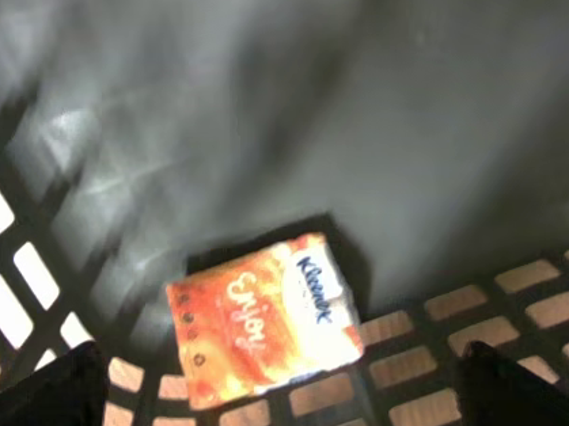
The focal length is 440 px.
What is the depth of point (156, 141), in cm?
18.2
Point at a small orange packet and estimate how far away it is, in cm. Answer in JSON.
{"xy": [265, 314], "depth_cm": 18.5}
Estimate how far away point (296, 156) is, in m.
0.19
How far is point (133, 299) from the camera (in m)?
0.20
